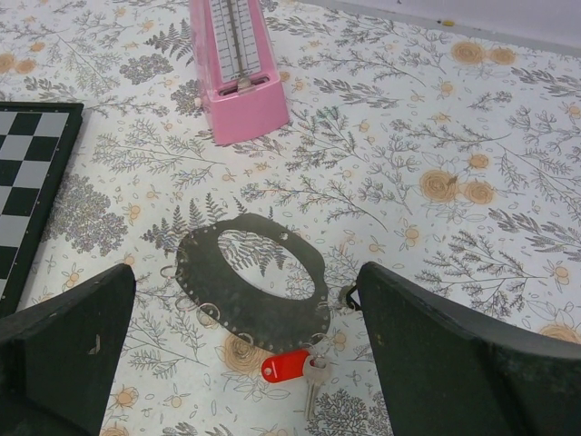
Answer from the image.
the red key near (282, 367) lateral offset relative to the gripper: Right by 3.2 centimetres.
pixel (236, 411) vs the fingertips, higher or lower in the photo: Lower.
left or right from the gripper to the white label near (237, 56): Left.
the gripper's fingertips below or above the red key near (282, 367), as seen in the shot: Above.
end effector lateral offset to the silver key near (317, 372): Right by 6.3 centimetres.
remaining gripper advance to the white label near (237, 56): 29.1 centimetres.
